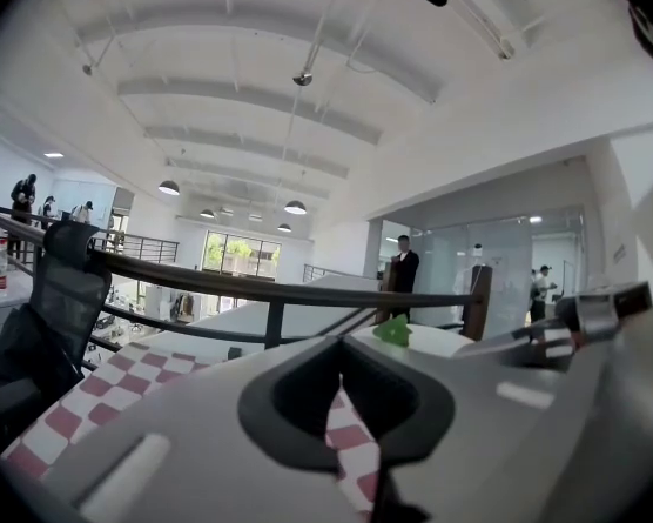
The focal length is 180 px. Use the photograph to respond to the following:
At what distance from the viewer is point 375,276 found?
3725mm

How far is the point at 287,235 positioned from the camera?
5.779 meters

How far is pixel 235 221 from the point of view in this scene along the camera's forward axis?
535.7 centimetres

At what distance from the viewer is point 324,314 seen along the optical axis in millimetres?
2315

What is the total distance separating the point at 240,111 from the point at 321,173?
236.1cm

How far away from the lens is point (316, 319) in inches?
89.02

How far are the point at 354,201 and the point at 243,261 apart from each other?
376.8 centimetres

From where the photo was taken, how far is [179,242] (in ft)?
16.166

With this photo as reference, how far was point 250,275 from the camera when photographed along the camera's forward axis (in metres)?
5.368

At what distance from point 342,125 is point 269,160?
2.040 meters

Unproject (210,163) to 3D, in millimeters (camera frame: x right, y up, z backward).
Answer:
(-3273, 2670, -4092)

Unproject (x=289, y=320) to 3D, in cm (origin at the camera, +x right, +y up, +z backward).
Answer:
(-44.8, -71.3, -209.6)

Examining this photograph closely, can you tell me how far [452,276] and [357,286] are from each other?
270.1 cm

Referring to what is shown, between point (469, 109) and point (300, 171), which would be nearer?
point (469, 109)

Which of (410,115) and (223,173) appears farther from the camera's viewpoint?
(223,173)

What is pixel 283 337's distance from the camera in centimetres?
70.2

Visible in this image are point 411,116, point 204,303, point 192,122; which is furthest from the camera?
point 204,303

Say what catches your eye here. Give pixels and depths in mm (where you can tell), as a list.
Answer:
- hall [402,269]: 2565 mm
- plate [436,343]
